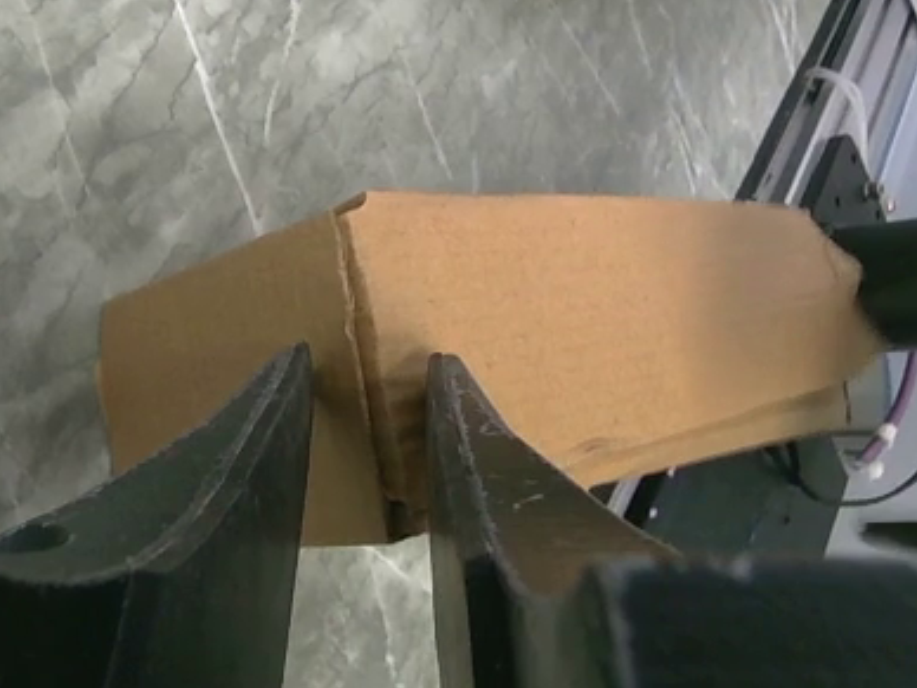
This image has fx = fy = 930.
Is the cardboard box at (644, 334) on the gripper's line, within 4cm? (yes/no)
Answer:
No
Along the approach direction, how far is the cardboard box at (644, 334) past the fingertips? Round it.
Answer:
0.03m in the pointing direction.
